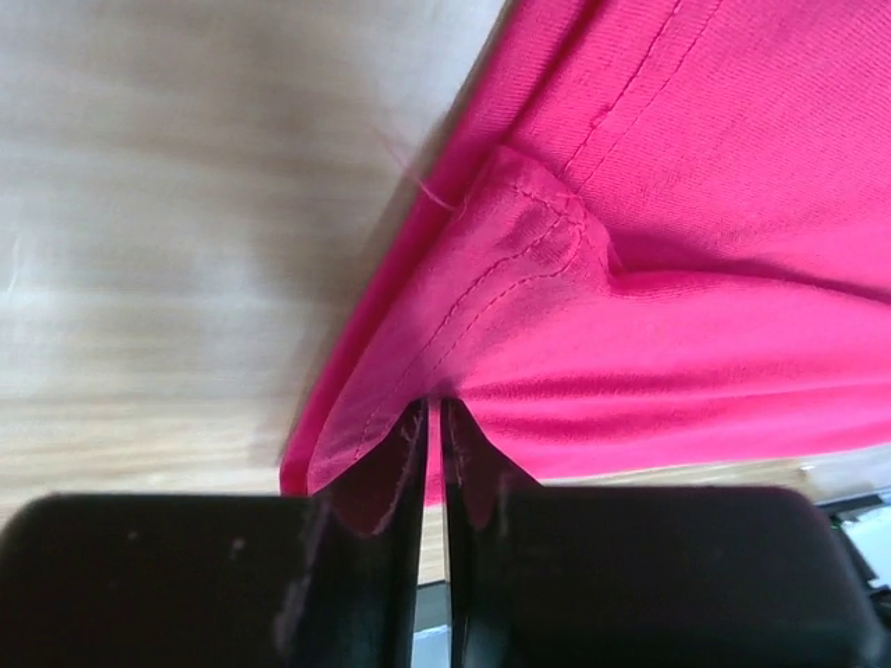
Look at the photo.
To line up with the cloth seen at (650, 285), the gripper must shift right.
